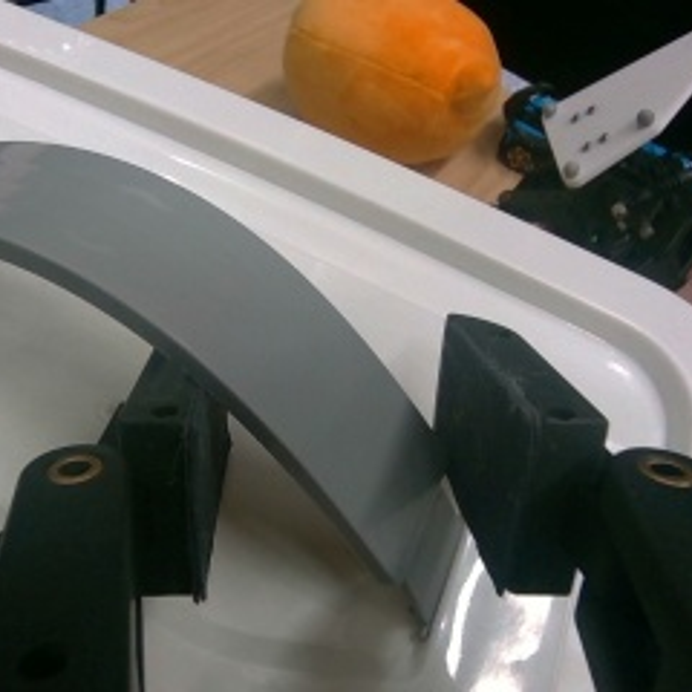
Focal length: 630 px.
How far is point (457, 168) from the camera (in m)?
0.452
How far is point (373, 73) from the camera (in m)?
0.376
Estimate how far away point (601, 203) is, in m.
0.304
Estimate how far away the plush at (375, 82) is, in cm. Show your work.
Actual size: about 13.6 cm
Edges: (286, 82), (500, 82)
Apparent size = 500 - 286 = 214 px
Depth = focal length * actual size / apparent size = 630 * 13.6 / 214 = 40.0 cm
